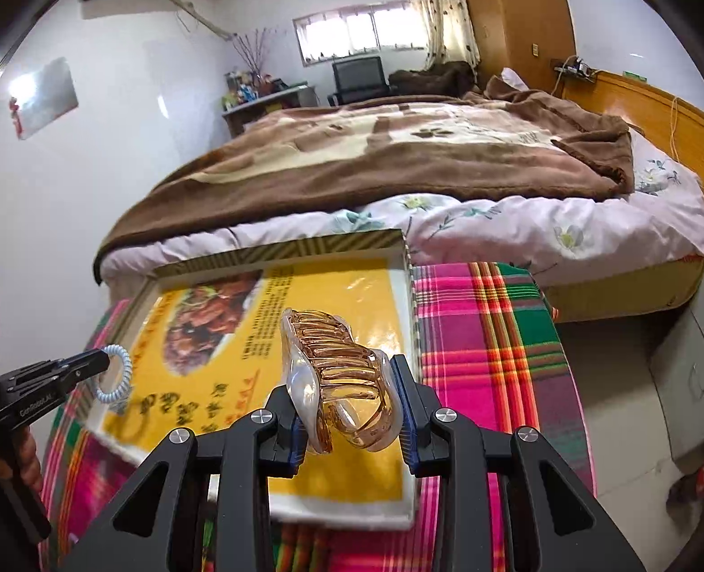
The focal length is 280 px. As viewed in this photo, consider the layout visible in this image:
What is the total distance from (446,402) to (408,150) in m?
0.65

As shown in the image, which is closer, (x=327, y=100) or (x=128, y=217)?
(x=128, y=217)

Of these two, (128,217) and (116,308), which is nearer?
(116,308)

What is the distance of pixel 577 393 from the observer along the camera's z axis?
13.6cm

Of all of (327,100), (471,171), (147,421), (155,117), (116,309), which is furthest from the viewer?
(327,100)

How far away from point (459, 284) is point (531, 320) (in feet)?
0.24

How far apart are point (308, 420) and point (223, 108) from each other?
2.67 m

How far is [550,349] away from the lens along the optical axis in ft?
0.55

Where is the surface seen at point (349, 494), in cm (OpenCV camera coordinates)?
(-0.1, 12.2, 12.8)

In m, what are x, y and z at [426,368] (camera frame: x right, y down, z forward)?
(0.052, 0.058, 0.183)

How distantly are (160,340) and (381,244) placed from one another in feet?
0.85

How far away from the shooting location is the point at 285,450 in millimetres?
66

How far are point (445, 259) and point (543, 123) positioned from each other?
1.06m

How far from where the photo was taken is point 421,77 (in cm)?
163.9

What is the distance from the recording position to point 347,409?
8.6 centimetres

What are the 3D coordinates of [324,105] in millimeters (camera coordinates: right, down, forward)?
(-246, -1642, 2123)

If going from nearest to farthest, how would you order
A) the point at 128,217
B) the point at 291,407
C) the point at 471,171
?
the point at 291,407 → the point at 471,171 → the point at 128,217

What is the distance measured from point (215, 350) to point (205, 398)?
1.87 inches

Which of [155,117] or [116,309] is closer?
[116,309]

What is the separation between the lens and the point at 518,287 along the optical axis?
21.6 centimetres

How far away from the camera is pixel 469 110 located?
3.434ft

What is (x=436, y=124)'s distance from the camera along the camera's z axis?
2.822 feet

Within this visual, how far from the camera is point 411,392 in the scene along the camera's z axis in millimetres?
86
